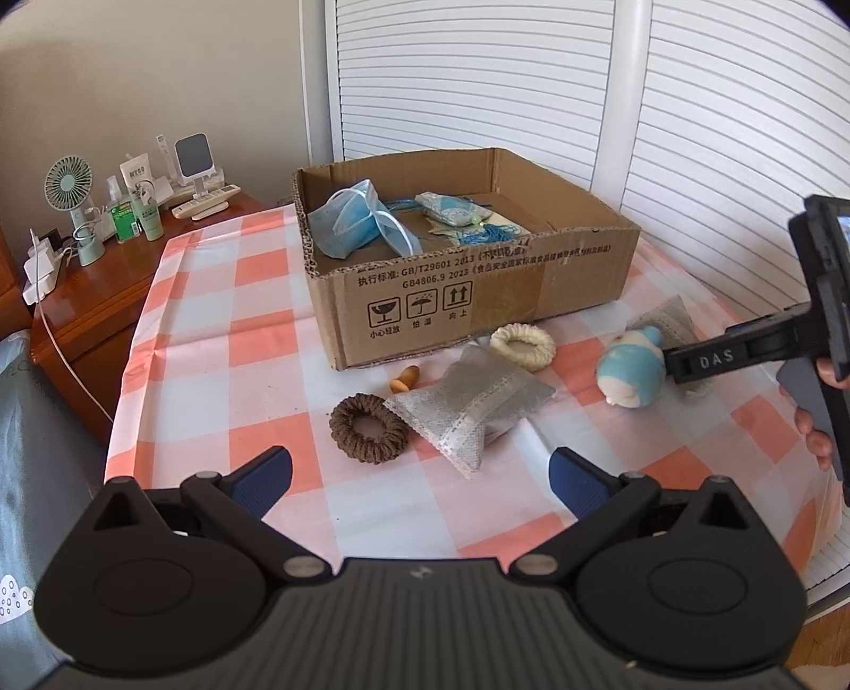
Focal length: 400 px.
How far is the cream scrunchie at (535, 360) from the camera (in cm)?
27.1
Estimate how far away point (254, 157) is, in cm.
84.3
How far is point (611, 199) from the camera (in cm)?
47.0
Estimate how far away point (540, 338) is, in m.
0.267
